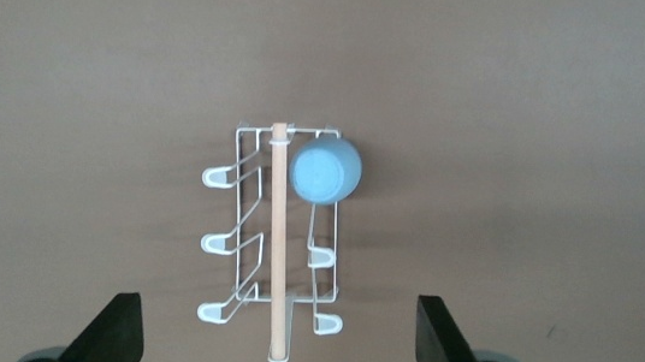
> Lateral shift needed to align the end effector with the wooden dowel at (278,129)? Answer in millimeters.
For the fingers to line up with the wooden dowel at (278,129), the hand should shift 18 millimeters to the left.
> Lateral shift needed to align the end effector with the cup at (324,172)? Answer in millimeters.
For the fingers to line up with the cup at (324,172), the hand should shift 25 millimeters to the right.
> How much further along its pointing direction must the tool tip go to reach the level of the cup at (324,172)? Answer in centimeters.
Projected onto the approach axis, the distance from the fingertips to the cup at (324,172) comes to 28.9 centimeters.
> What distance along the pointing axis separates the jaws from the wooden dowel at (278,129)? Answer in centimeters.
The gripper's remaining advance to be level with the wooden dowel at (278,129) is 27.5 centimeters.
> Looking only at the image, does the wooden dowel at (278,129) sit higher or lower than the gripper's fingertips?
The wooden dowel at (278,129) is higher in the image.
